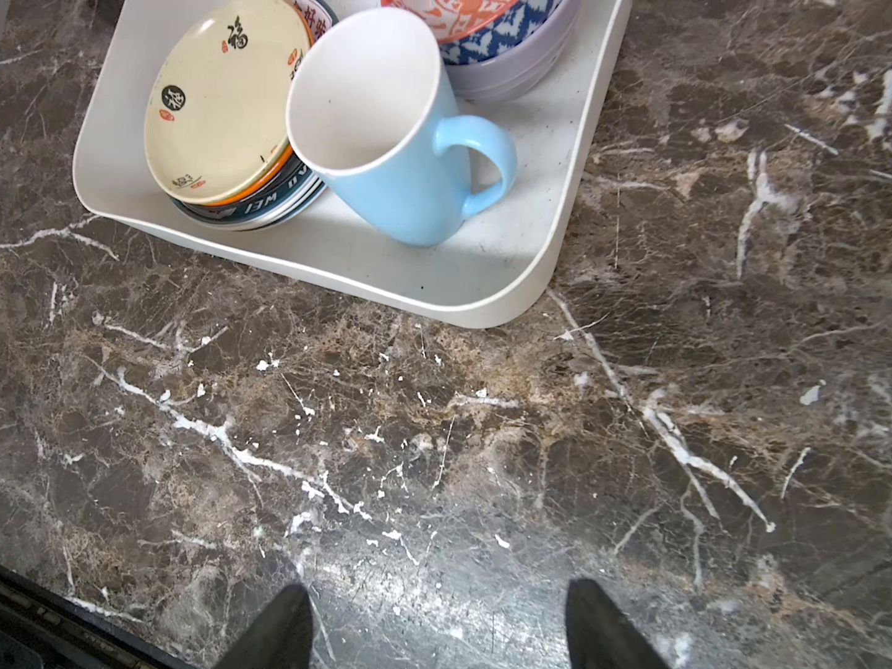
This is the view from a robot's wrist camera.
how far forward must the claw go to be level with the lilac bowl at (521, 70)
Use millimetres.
Close to 218 mm.

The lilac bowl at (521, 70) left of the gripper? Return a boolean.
false

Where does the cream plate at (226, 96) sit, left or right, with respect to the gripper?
Confirmed: left.

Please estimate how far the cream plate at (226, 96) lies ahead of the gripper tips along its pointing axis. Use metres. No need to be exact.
0.32 m forward.

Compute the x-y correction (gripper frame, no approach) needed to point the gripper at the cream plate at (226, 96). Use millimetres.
It's 162 mm left and 118 mm up.

